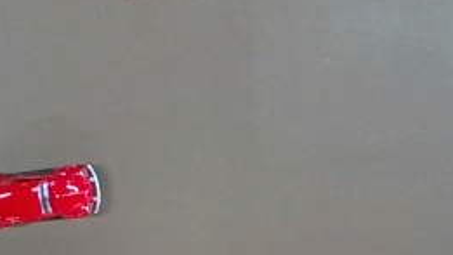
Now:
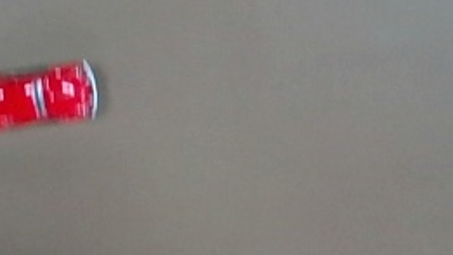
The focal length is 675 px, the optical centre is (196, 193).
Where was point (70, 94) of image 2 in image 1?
[74, 193]
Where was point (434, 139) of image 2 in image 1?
[423, 234]
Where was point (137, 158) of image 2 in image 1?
[138, 253]
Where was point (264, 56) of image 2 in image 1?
[258, 157]
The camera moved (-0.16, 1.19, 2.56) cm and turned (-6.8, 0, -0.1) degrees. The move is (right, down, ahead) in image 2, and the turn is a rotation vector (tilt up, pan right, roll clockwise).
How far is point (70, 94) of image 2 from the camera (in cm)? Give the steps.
In image 1: (74, 193)
Lens distortion: small
Without the rotation = (74, 193) rotated by (6.8, 0, 0.1) degrees = (73, 112)
Shift in y = 112 − 94 = 18 px
Pixels from centre = 112 − 193 = -81 px
Depth = (focal length × move down − pixels from centre × move ahead) / shift = (675 × 1.19 − (-81) × 2.56) / 18 = (803.25 − (-207.36)) / 18 = 1010.61 / 18 = 56.1 cm
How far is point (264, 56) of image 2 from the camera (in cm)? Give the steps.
In image 1: (258, 157)
Lens distortion: small
Without the rotation = (258, 157) rotated by (6.8, 0, 0.1) degrees = (259, 76)
Shift in y = 76 − 56 = 20 px
Pixels from centre = 76 − 193 = -117 px
Depth = (focal length × move down − pixels from centre × move ahead) / shift = (675 × 1.19 − (-117) × 2.56) / 20 = (803.25 − (-299.52)) / 20 = 1102.77 / 20 = 55.1 cm
